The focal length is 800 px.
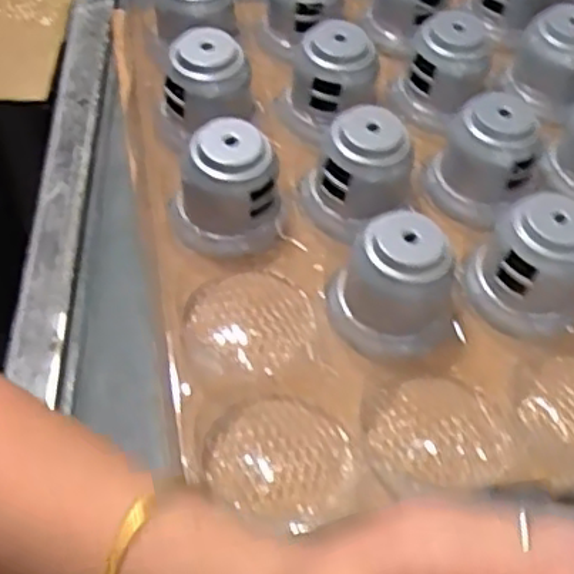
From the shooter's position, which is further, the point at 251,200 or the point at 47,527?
the point at 251,200

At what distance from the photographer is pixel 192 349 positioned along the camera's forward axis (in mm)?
556

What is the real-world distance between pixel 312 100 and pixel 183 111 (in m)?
0.110

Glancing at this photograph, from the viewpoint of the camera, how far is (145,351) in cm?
58.1

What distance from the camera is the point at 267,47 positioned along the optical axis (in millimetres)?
743

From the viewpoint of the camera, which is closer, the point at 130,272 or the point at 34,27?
the point at 130,272

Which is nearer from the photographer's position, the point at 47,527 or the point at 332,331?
the point at 47,527

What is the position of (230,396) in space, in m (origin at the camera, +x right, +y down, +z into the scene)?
(-0.039, 0.074, 0.550)

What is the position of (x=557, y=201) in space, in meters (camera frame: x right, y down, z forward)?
(0.190, -0.060, 0.560)

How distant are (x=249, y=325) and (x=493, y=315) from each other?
176 millimetres

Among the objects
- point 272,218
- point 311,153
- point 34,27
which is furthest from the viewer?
point 34,27

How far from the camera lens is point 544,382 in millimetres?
579

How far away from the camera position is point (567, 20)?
68.5 cm

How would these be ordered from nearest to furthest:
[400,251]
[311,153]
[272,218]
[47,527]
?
[47,527]
[400,251]
[272,218]
[311,153]

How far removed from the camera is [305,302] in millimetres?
594

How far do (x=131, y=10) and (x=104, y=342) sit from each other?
0.355 meters

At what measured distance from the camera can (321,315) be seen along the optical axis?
57.5cm

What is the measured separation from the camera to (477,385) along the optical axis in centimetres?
57.5

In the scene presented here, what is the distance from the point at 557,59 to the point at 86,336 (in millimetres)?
474

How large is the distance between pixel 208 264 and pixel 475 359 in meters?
0.210

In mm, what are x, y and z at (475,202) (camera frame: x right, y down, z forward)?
(151, -68, 640)

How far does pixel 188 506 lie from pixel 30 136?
557 mm

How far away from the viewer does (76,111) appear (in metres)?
0.693
